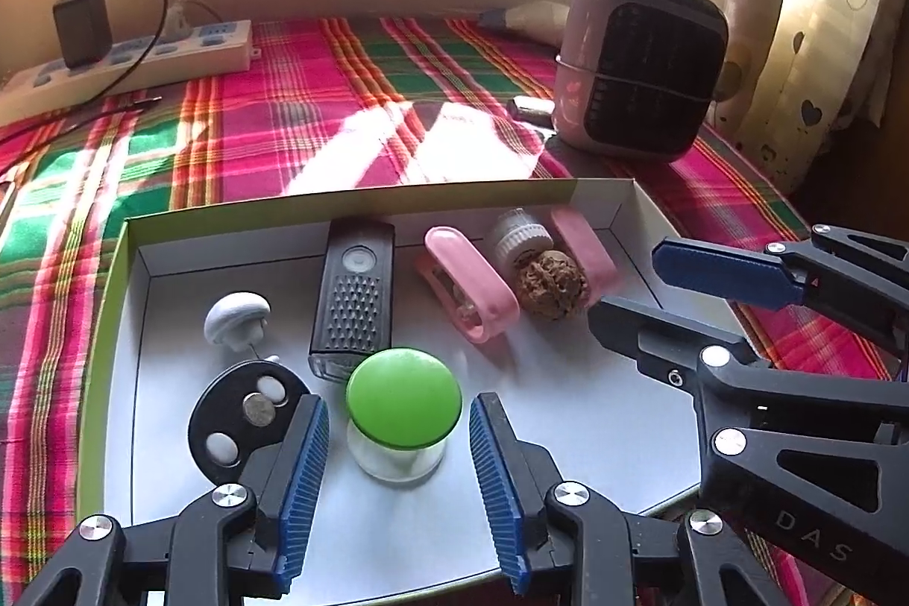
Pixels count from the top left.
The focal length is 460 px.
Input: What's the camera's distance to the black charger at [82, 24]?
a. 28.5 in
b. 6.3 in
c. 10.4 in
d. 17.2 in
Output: c
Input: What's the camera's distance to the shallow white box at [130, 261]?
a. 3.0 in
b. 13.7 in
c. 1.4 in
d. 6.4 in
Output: d
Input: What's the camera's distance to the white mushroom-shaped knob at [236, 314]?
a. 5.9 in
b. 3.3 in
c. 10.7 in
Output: a
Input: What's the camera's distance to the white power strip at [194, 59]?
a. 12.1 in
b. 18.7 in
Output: a
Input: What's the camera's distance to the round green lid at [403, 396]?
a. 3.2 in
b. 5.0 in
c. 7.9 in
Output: b
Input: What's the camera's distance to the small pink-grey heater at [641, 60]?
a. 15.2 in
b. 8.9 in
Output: b
